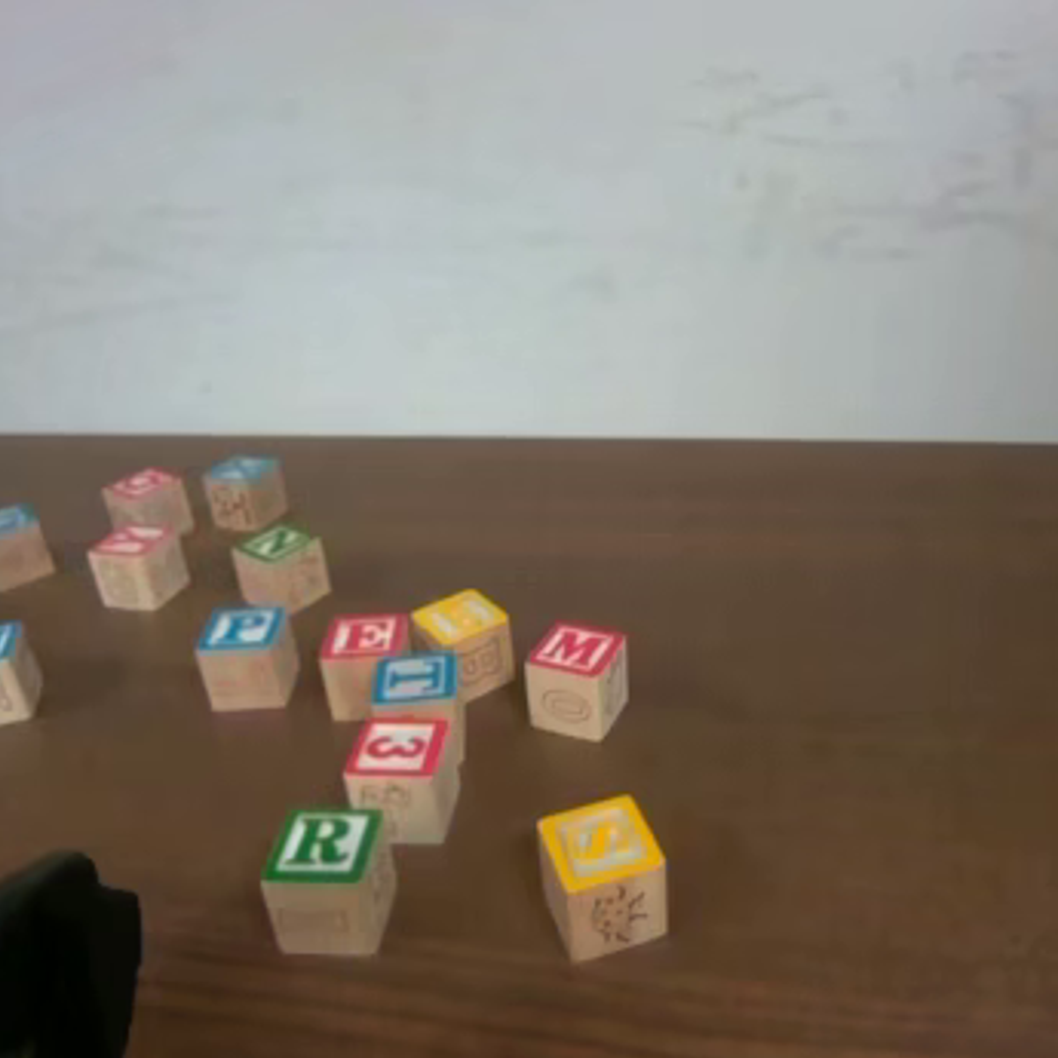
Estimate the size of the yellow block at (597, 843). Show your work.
Real span ≈ 3.0 cm
Edges: (552, 857), (649, 829)
Span in pixels = sqrt((649 - 552)^2 + (857 - 829)^2) = 101 px
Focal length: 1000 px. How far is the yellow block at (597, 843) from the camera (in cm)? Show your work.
Depth = focal length * real span / span in pixels = 1000 * 3.0 / 101 = 29.7 cm
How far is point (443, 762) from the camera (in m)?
0.335
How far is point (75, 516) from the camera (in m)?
0.575
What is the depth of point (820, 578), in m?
0.476
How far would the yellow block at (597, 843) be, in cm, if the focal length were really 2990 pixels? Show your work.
Depth = focal length * real span / span in pixels = 2990 * 3.0 / 101 = 88.8 cm
